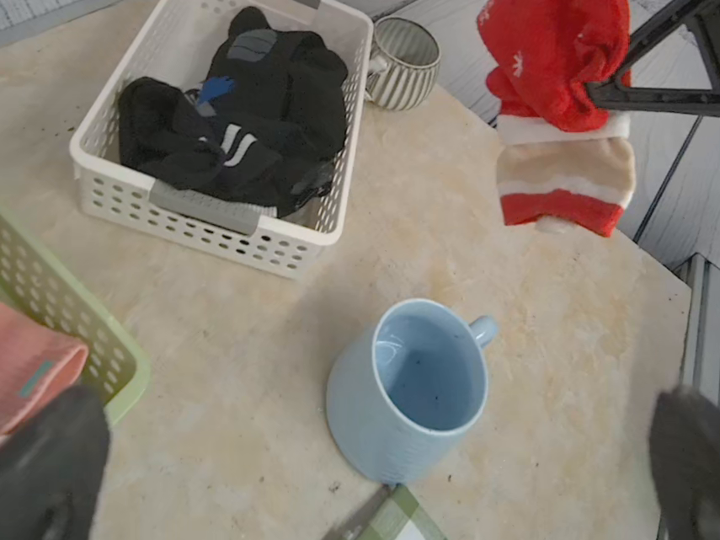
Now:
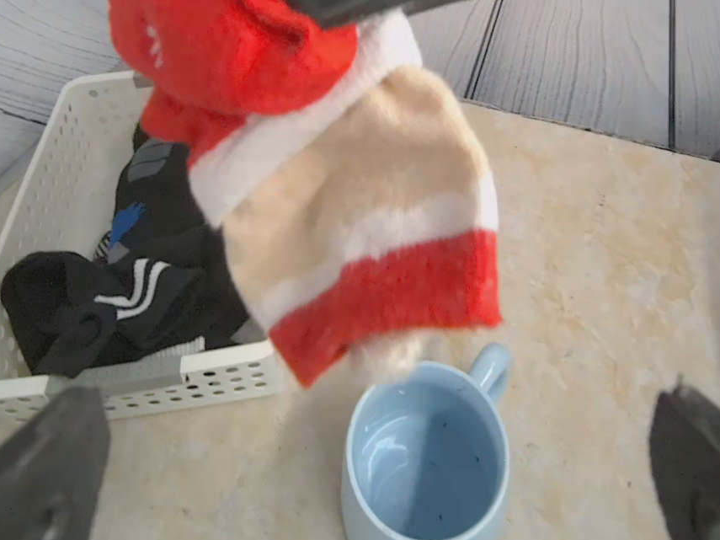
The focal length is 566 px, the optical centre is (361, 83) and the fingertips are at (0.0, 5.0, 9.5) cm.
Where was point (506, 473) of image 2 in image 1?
[479, 409]
